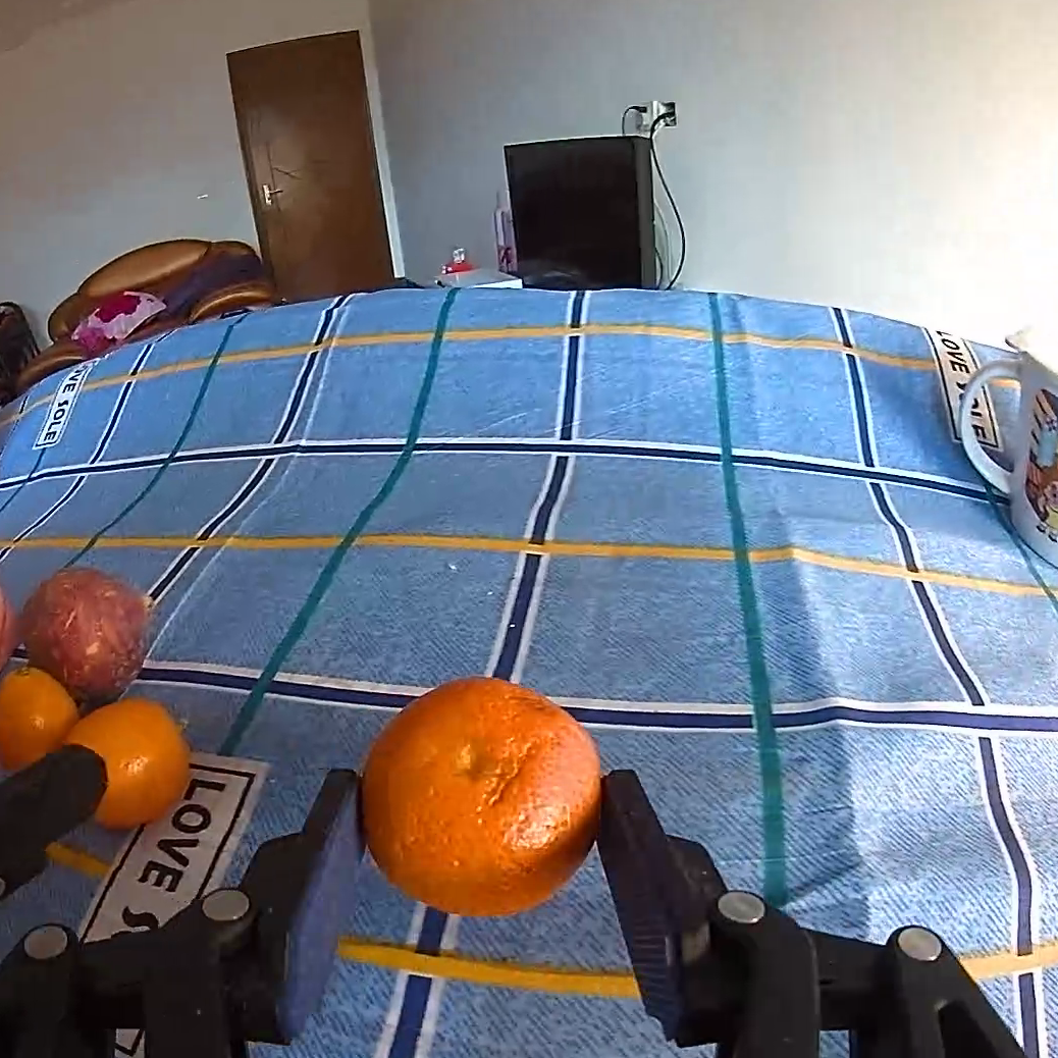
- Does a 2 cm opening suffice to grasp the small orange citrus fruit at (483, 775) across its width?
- no
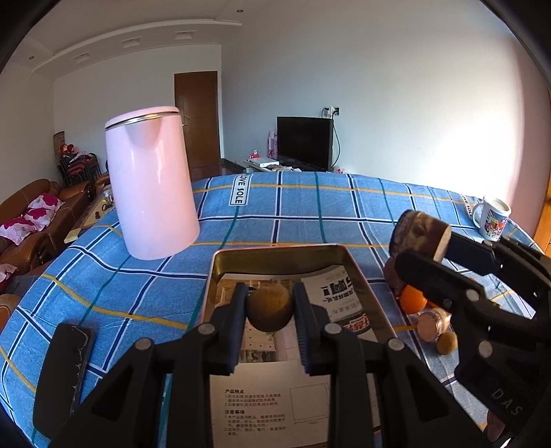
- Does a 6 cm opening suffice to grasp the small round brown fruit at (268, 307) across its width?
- yes
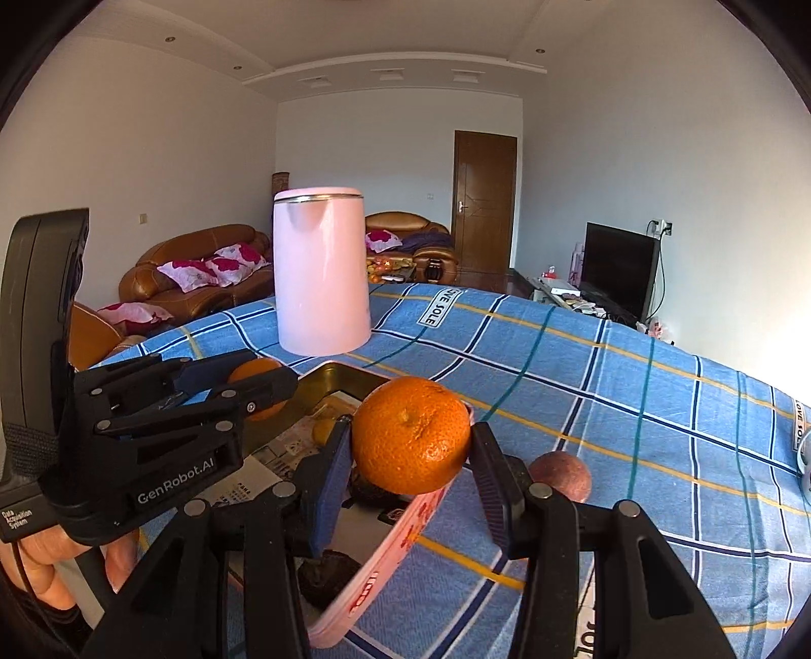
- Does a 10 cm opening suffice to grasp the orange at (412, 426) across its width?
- yes
